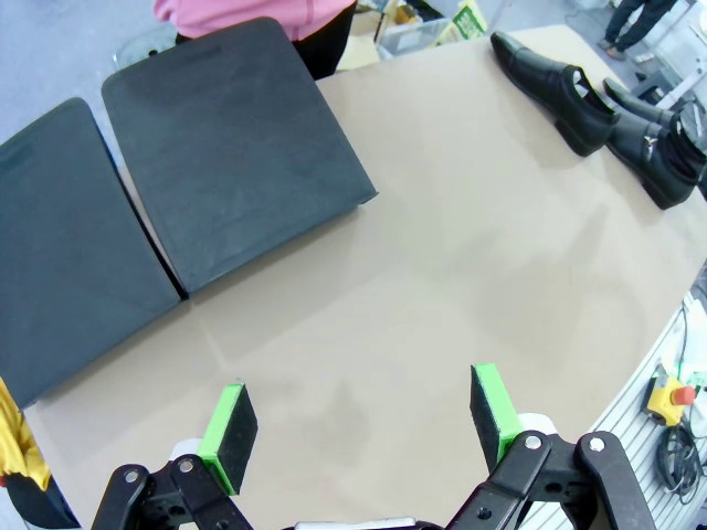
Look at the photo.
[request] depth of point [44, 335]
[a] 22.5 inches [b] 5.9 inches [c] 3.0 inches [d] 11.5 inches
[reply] d
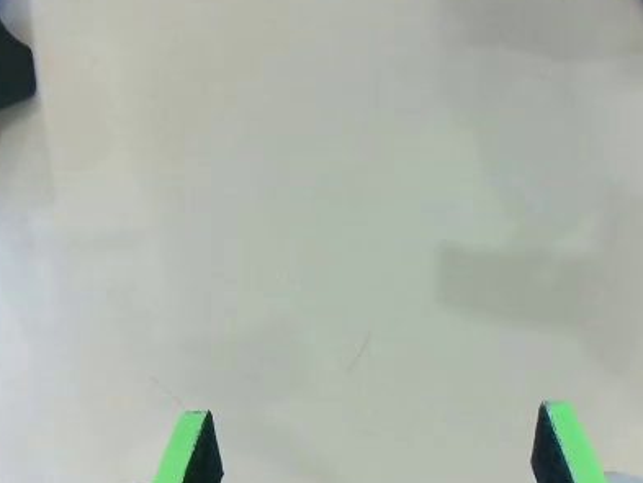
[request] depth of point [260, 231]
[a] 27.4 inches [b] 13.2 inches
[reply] b
